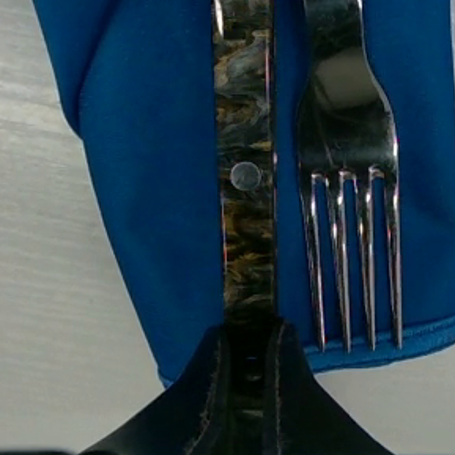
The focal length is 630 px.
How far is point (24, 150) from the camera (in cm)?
15.6
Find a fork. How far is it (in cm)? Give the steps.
Position in the image: (345, 129)
Opposite edges: (298, 115), (391, 111)
Size in the image = √((391 - 298)² + (115 - 111)²) = 93 px
Actual size ≈ 2.1 cm
Depth = focal length · actual size / size in the image = 630 · 2.1 / 93 = 14.2 cm
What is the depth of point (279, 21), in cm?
12.9
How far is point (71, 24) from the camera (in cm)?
12.3
